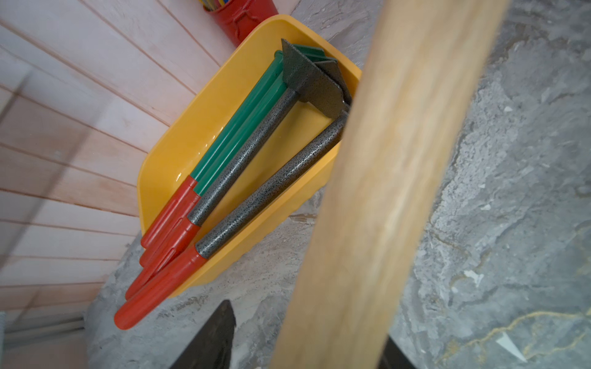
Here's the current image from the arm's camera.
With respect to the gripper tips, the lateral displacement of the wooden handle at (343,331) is 12 millimetres right.
